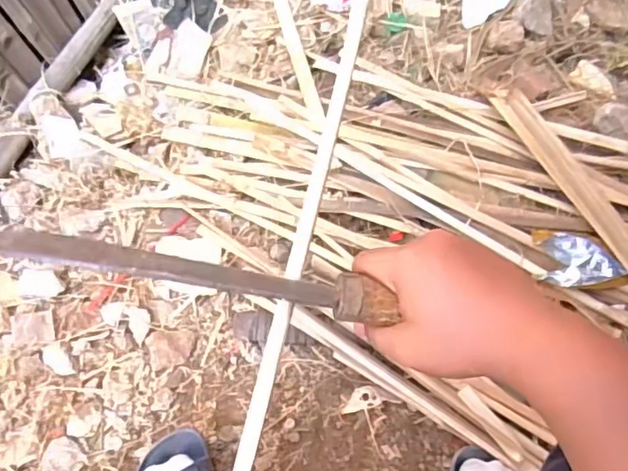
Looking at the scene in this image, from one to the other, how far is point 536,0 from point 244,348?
0.791 m

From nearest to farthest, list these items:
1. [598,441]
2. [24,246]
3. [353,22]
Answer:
[598,441]
[24,246]
[353,22]

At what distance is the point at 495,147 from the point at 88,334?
2.249 ft

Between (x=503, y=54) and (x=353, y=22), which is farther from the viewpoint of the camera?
(x=503, y=54)

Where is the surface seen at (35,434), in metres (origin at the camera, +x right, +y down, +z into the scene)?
(-0.376, 0.274, 0.781)

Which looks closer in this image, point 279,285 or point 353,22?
point 279,285

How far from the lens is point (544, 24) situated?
3.301 feet

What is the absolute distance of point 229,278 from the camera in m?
0.345

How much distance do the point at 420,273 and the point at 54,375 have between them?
0.679m

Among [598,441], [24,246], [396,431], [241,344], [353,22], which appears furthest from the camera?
[241,344]

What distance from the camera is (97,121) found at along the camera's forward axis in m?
1.034

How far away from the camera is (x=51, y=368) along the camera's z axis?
0.823m

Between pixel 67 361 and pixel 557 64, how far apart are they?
0.930 metres

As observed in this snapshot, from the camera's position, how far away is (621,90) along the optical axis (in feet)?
2.990

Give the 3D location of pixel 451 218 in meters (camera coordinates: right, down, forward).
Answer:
(0.206, -0.024, 0.821)

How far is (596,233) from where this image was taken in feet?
2.508

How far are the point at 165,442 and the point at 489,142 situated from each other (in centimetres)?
66.0

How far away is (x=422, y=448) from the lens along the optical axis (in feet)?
2.441

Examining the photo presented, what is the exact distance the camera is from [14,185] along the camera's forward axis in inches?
37.28

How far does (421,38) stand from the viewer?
1.000 m

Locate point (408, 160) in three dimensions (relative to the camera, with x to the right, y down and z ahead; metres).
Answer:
(0.152, -0.116, 0.879)

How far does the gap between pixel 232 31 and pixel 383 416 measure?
30.45 inches

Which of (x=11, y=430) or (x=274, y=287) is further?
(x=11, y=430)
